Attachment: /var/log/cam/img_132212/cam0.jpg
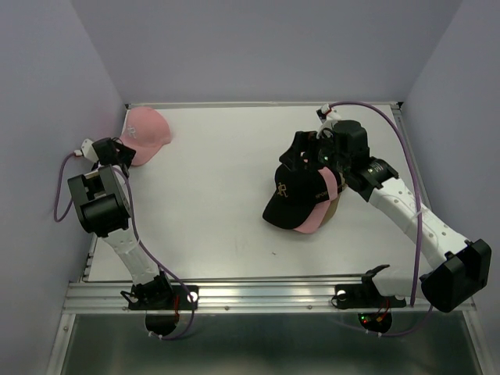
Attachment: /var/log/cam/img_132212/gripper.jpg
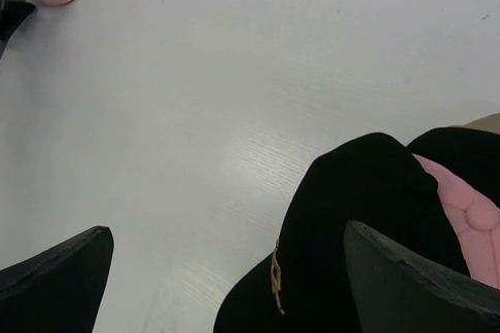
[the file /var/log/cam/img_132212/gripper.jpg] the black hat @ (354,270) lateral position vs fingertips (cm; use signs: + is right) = 4.3
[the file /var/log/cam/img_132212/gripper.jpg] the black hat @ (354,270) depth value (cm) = 13.7
